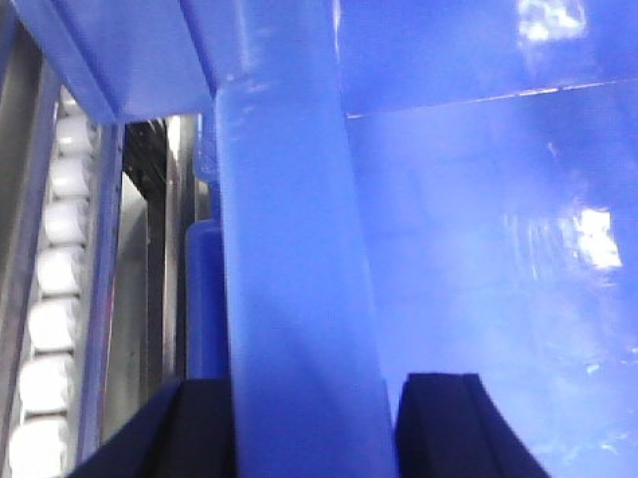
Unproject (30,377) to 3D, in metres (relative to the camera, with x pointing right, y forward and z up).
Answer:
(-0.181, 0.417, -0.087)

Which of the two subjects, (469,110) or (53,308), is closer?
(469,110)

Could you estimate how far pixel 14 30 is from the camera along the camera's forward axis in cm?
56.7

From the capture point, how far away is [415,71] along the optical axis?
29.2 centimetres

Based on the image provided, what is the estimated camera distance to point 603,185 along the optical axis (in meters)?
0.300

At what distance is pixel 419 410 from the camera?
9.5 cm

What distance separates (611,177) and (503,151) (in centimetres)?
4.9

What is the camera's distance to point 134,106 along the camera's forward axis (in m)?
0.448

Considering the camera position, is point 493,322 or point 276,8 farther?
point 493,322

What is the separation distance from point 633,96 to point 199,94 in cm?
26.1

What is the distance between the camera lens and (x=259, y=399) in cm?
9.4

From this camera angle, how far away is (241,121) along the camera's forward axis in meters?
0.117

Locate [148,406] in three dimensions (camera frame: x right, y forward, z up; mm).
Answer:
(-26, 100, -25)

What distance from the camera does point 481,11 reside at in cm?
26.2

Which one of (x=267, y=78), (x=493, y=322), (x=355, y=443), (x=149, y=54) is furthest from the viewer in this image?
(x=149, y=54)

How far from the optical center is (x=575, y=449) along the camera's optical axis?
0.855 ft

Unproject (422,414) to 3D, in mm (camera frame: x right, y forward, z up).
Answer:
(14, 93, -24)

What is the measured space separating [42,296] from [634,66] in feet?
1.253

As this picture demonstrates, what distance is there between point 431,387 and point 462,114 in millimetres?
231

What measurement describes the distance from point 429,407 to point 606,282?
215 mm

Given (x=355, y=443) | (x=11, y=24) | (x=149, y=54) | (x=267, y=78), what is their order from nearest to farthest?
1. (x=355, y=443)
2. (x=267, y=78)
3. (x=149, y=54)
4. (x=11, y=24)

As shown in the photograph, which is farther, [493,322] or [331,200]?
[493,322]

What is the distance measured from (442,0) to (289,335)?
7.73 inches
